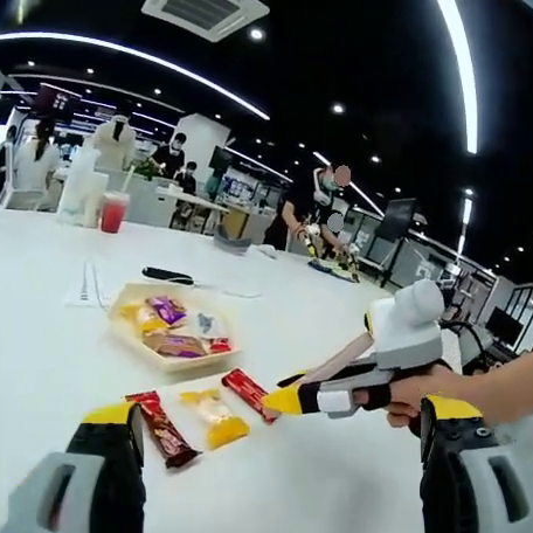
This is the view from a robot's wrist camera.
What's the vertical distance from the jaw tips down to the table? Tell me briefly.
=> The tool tip's height over the table is 142 millimetres.
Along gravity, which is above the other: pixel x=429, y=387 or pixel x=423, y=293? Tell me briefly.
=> The one that's higher is pixel x=423, y=293.
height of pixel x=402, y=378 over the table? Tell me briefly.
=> Relative to the table, the height of pixel x=402, y=378 is 137 millimetres.
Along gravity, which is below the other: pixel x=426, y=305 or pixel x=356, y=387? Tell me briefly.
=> The one that's lower is pixel x=356, y=387.
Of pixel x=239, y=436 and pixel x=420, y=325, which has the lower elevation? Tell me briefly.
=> The one that's lower is pixel x=239, y=436.
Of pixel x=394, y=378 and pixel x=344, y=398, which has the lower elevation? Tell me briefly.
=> Of pixel x=394, y=378 and pixel x=344, y=398, pixel x=344, y=398 is lower.
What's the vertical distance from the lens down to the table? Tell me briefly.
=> The lens's height over the table is 224 millimetres.
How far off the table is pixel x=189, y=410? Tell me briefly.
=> Pixel x=189, y=410 is 0 millimetres above the table.
